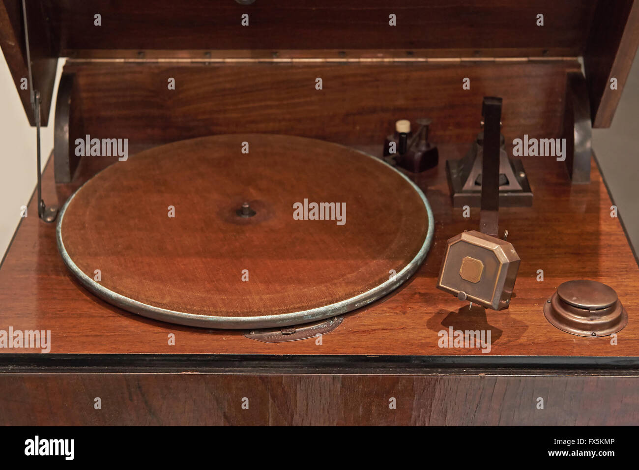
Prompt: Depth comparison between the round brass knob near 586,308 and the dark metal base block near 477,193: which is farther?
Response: The dark metal base block.

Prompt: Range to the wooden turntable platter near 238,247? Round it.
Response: About 104 cm.

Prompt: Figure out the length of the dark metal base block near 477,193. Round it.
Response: About 7 cm.

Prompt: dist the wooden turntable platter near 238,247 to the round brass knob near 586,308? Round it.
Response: About 28 cm.

